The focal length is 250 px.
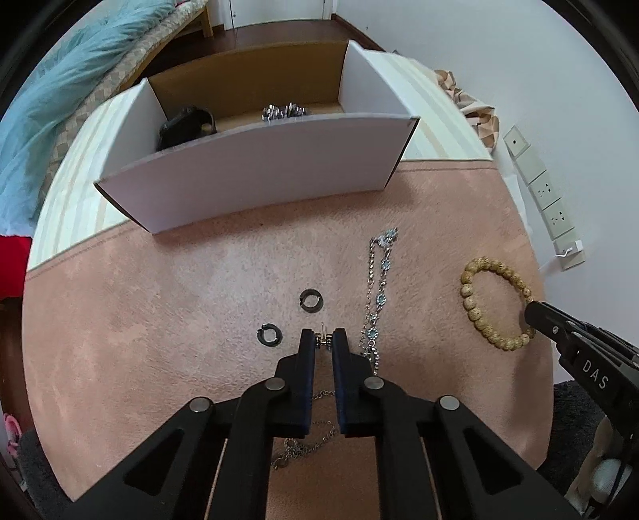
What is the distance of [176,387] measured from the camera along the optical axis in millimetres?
121

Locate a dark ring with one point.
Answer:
(270, 334)

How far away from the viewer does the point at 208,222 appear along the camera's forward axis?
0.507 ft

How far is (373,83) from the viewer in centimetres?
12.8

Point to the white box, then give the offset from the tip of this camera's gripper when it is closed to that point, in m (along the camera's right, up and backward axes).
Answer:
(256, 172), offset (-0.036, 0.089, 0.007)

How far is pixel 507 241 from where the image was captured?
169 millimetres

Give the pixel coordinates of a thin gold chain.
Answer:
[295,448]

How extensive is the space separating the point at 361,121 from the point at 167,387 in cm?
18.9

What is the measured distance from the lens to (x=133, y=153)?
0.378 ft

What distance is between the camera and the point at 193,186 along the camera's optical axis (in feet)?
0.39

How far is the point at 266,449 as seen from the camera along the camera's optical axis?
5.3cm

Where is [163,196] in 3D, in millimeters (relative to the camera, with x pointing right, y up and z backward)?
(-91, 43, -115)

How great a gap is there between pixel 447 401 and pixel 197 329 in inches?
5.37

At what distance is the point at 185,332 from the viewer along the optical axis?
0.13m

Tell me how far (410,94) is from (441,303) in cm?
24.3

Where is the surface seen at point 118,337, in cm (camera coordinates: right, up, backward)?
(-14.4, -4.7, -12.5)

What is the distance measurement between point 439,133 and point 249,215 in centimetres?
20.4

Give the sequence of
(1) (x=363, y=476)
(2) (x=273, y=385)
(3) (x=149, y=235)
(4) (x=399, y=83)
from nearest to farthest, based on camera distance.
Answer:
(2) (x=273, y=385) → (1) (x=363, y=476) → (3) (x=149, y=235) → (4) (x=399, y=83)

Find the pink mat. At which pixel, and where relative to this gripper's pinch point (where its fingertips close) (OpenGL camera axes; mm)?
(160, 320), offset (-105, 3, -2)

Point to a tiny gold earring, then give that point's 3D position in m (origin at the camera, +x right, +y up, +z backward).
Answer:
[322,341], at (0.001, -0.040, -0.137)

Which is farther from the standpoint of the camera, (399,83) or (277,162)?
(399,83)

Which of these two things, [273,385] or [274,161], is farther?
[274,161]
